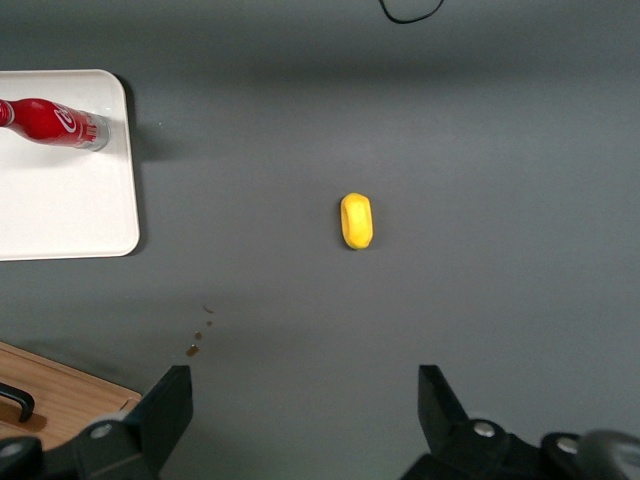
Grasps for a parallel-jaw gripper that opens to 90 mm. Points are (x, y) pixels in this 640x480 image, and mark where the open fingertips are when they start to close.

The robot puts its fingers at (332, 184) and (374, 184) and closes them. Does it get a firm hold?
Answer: No

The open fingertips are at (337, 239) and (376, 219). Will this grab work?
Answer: Yes

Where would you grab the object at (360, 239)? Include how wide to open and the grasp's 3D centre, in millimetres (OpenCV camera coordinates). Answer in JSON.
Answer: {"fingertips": [[335, 222], [376, 219]], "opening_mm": 62, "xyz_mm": [47, -30, 578]}

